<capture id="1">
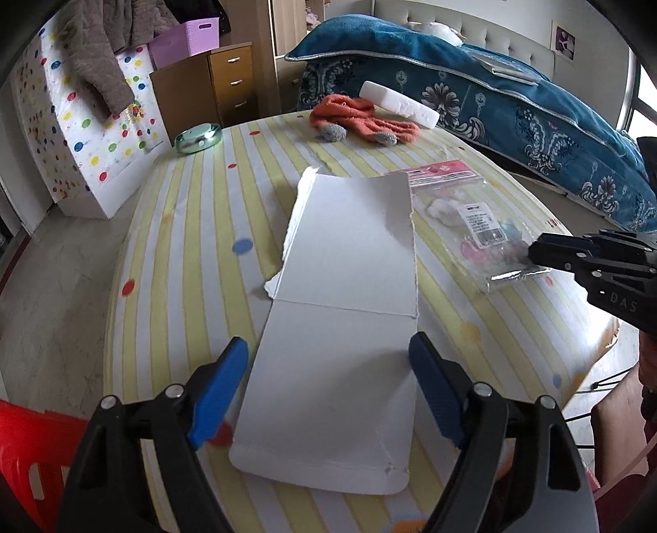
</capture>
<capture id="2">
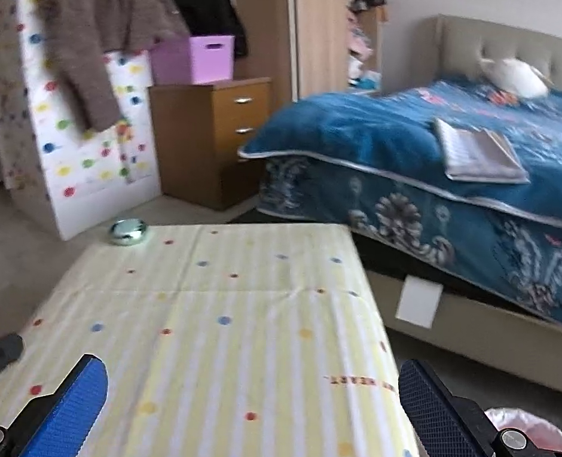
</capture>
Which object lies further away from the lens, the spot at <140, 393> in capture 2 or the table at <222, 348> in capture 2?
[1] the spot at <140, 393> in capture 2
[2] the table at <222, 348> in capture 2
2
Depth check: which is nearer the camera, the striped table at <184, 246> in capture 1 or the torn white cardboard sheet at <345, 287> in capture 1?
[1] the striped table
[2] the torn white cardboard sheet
2
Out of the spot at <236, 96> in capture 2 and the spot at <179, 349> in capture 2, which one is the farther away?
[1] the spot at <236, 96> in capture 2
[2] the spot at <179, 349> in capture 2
1
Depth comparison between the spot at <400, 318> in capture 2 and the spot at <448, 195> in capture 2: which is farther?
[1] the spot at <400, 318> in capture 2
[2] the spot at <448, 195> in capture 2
1
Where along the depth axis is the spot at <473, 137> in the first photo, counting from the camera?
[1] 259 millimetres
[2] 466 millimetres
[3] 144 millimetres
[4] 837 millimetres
2
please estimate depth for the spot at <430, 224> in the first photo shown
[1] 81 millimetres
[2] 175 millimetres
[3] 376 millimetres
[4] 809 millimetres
2
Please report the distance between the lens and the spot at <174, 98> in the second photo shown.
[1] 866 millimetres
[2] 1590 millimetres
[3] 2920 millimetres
2
